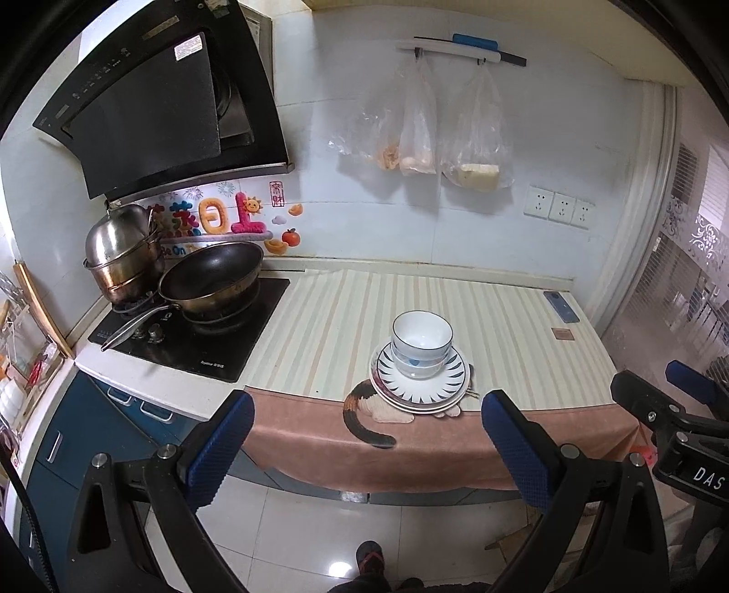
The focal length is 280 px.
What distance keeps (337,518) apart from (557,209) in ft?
4.50

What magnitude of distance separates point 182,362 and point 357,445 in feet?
1.54

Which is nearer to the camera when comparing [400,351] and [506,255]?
[400,351]

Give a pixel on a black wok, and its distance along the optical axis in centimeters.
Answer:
[212,278], 73.0 centimeters

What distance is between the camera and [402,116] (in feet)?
1.70

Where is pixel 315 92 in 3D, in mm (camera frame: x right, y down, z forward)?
(-129, -546, 543)

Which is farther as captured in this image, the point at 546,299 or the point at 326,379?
the point at 546,299

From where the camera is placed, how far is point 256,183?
72.2 cm

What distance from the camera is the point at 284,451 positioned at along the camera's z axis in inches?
19.48

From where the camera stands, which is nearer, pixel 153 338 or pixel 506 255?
pixel 153 338

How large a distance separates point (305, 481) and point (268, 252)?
701 mm

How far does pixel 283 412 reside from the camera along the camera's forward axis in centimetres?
49.8

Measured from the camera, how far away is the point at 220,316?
62.3cm

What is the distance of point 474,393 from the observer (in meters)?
0.53

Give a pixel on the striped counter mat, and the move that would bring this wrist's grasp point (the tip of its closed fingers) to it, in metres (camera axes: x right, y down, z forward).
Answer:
[319, 329], offset (-0.116, 0.017, 0.555)

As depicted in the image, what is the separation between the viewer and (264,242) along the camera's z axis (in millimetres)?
855

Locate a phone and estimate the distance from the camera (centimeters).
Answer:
[562,307], 74.6 centimeters

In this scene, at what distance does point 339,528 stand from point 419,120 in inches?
54.16

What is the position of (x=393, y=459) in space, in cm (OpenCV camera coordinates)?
(5.0, 27.9, 46.0)

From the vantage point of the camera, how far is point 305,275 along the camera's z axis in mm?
871
